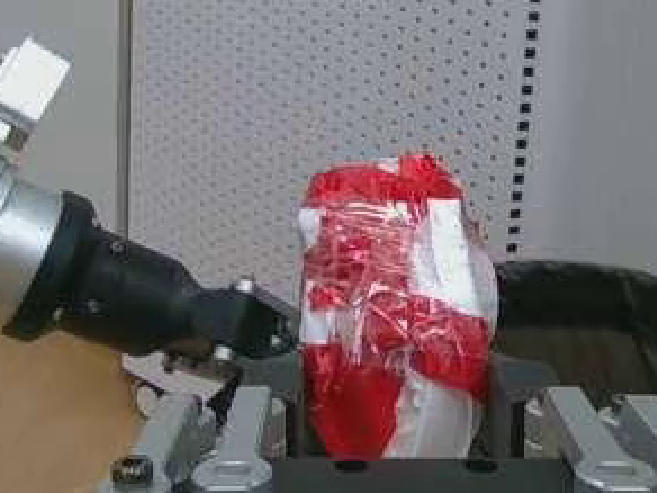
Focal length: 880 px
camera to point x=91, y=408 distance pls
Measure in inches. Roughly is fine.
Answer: 43 in.
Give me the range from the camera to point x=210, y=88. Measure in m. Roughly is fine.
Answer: 0.92 m.
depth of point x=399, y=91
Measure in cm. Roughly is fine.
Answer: 75 cm.
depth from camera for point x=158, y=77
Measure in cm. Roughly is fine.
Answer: 98 cm.
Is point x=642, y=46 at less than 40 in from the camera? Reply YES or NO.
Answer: YES.
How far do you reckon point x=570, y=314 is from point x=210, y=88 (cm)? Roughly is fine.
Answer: 60 cm.
